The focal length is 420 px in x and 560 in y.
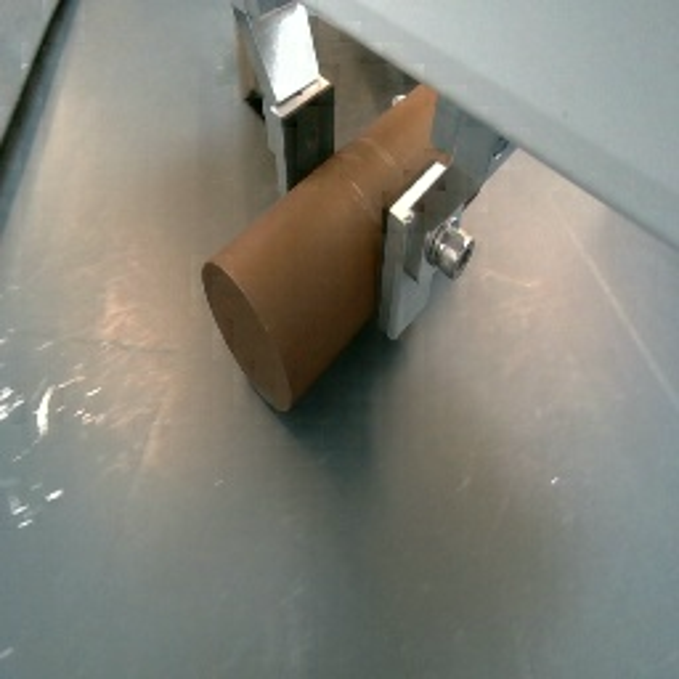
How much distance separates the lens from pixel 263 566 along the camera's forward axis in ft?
0.374

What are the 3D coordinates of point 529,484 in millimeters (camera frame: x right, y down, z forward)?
(59, 33, 124)

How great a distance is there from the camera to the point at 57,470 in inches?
5.05

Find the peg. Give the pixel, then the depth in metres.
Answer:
(316, 269), 0.124 metres

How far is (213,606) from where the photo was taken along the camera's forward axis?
110 mm

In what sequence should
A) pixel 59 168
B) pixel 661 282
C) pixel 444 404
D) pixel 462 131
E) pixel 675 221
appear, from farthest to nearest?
pixel 59 168 > pixel 661 282 > pixel 444 404 > pixel 462 131 > pixel 675 221

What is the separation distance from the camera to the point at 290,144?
0.144 meters

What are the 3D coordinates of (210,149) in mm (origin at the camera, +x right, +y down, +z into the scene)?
(-61, -71, 206)

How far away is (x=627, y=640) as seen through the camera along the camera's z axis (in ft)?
0.342

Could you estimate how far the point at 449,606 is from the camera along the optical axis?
109 millimetres

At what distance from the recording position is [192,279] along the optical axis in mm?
165

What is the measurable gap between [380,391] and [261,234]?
0.055 m

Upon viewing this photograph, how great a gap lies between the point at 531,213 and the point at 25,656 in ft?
0.685

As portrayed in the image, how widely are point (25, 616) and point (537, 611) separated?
135 millimetres

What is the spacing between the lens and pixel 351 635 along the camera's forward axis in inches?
4.17

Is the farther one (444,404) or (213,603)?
(444,404)

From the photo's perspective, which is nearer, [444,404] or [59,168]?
[444,404]

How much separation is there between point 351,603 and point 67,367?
11.5cm
